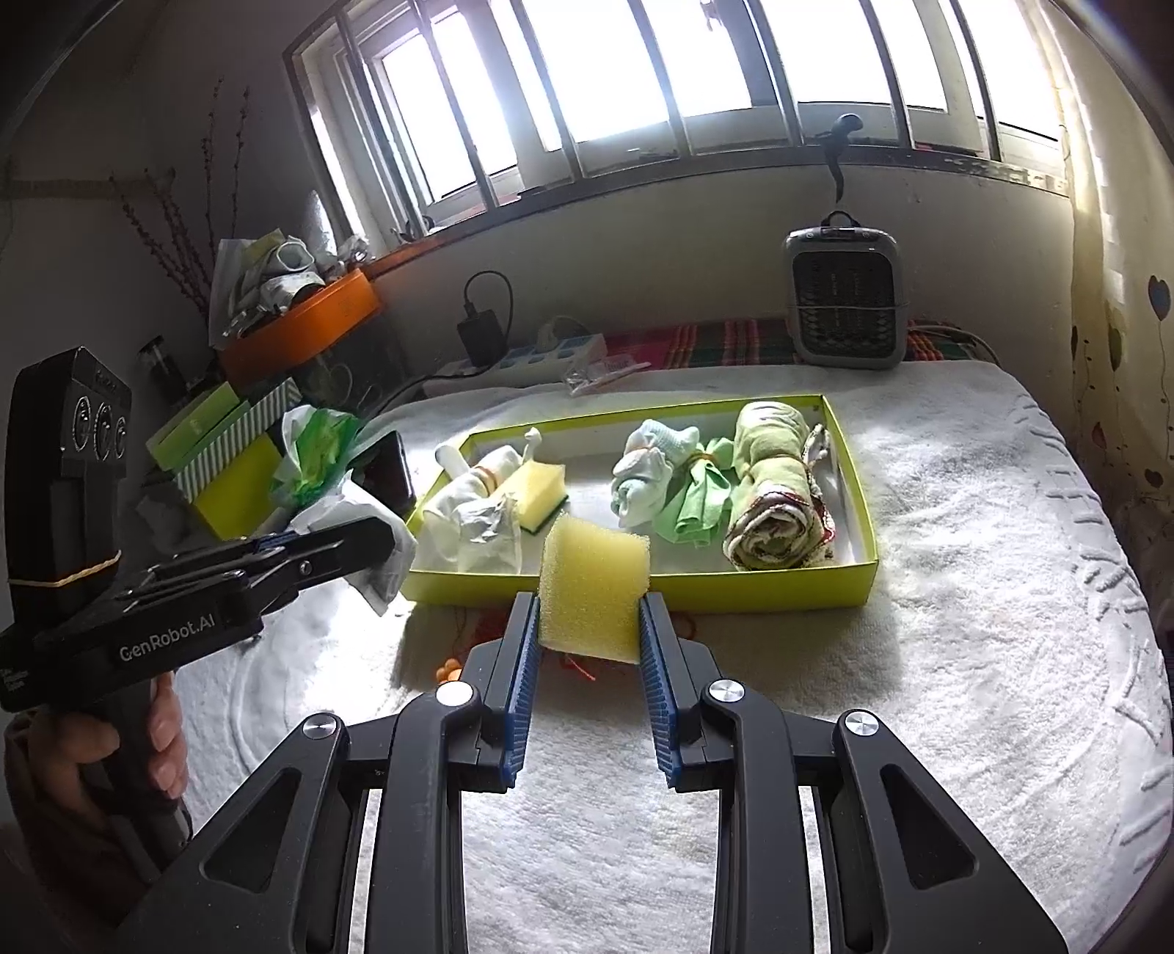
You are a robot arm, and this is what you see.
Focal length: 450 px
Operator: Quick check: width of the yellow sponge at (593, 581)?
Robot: 2.8 centimeters
